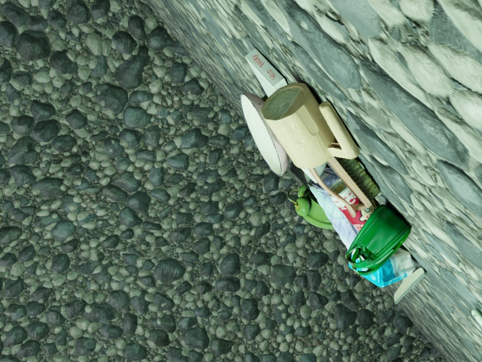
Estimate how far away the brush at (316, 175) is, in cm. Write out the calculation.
Opposite edges: (312, 168), (378, 193)
True size across the view ≈ 11.3 cm
Size in pixels = √((378 − 312)² + (193 − 168)²) = 71 px
Focal length ≈ 540 px
Depth = focal length × true size / size in pixels = 540 × 11.3 / 71 = 85.9 cm
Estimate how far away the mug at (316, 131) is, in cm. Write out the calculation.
Opposite edges: (280, 88), (328, 162)
True size across the view ≈ 12.9 cm
Size in pixels = √((328 − 280)² + (162 − 88)²) = 88 px
Depth = focal length × true size / size in pixels = 540 × 12.9 / 88 = 79.2 cm
